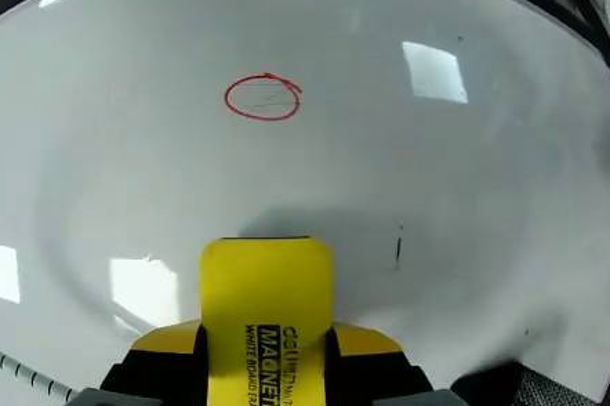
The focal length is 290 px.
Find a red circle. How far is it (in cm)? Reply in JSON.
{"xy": [262, 97], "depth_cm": 15.1}
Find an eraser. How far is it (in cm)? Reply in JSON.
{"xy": [262, 292], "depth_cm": 9.7}
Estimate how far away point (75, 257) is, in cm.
14.7
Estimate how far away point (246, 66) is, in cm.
15.3
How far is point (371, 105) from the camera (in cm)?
14.9
